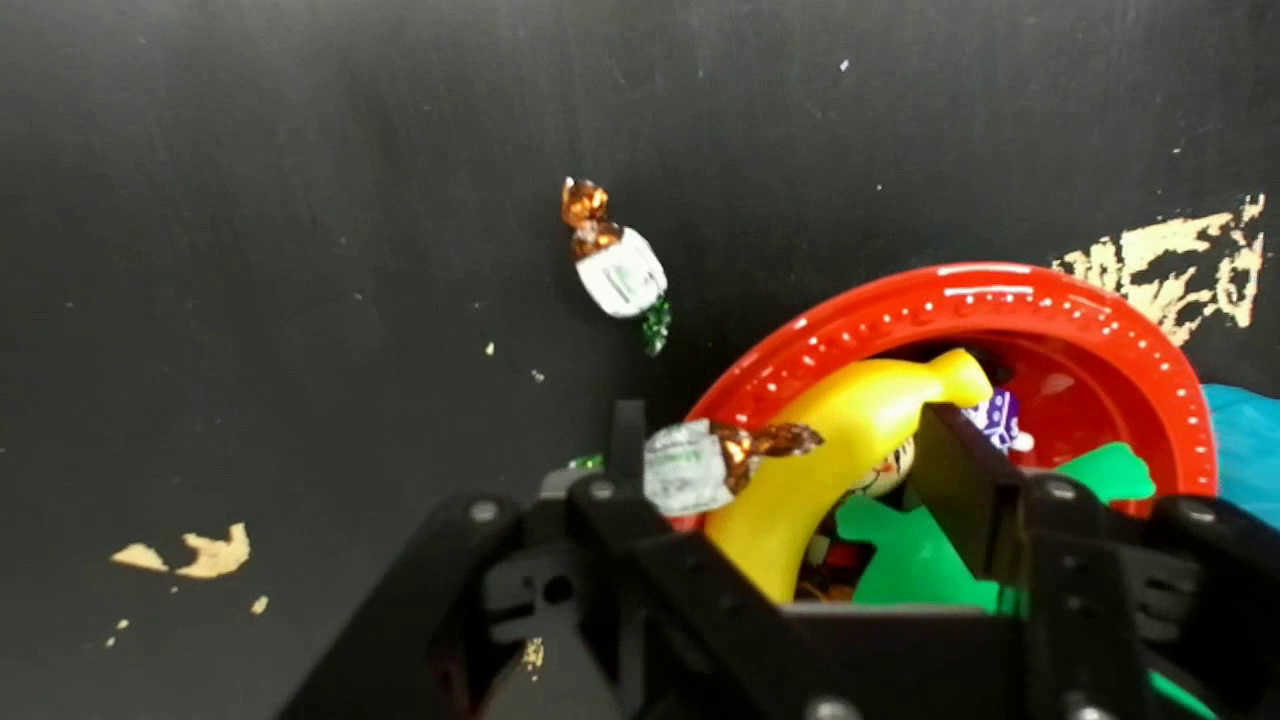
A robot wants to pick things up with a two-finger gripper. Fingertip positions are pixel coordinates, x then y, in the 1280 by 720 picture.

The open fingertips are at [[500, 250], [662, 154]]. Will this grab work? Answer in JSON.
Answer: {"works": false, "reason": "slips"}

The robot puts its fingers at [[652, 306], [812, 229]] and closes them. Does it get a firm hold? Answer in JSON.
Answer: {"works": false, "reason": "finger_hits_object"}

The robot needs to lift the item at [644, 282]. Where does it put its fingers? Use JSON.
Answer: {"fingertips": [[544, 288], [670, 210]]}

